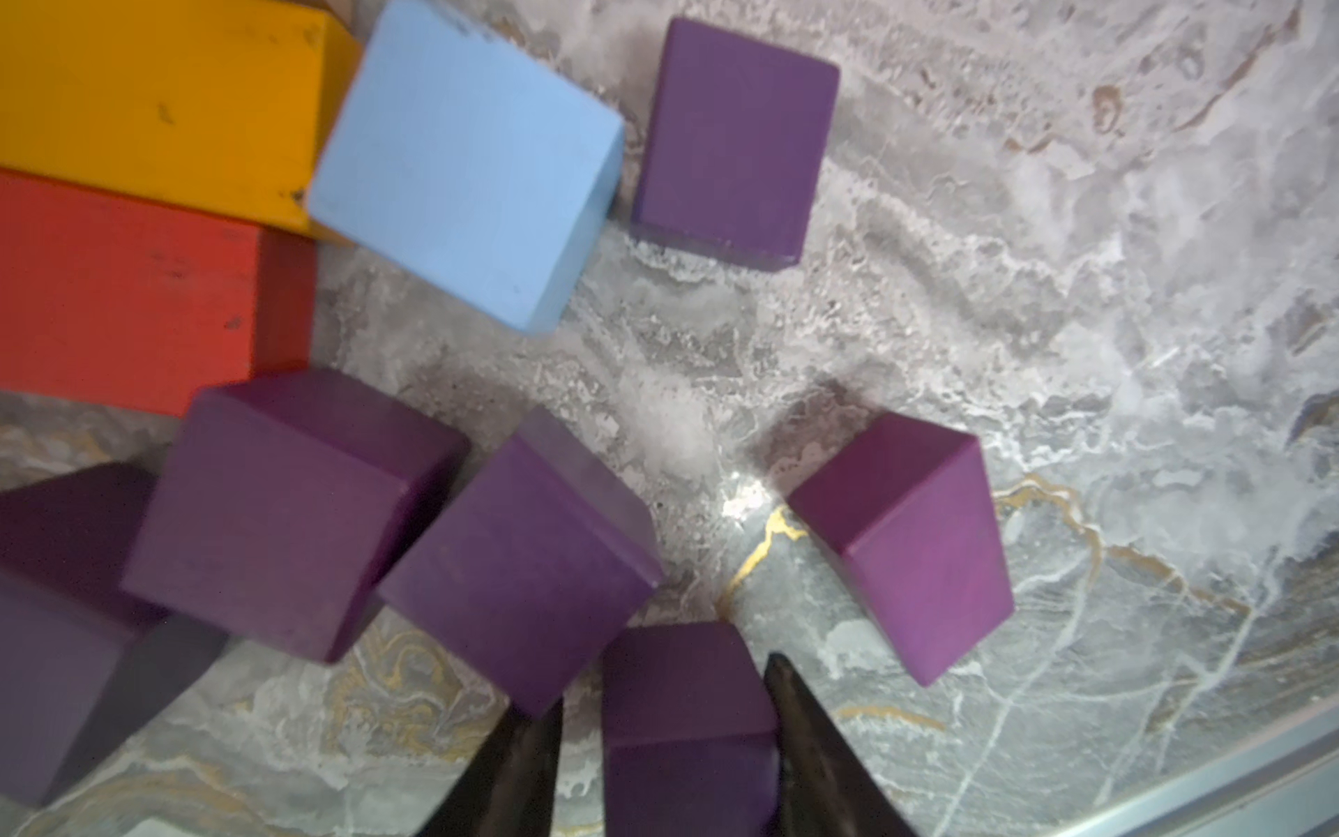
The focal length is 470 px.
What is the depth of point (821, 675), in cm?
11.1
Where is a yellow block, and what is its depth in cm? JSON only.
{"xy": [164, 100], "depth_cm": 6.6}
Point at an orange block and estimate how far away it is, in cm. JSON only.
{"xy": [155, 300], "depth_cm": 7.0}
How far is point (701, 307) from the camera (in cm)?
9.5
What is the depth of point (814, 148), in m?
0.078
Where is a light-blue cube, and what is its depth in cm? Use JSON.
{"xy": [471, 161], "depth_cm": 5.9}
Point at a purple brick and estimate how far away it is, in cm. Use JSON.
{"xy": [895, 503], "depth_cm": 7.8}
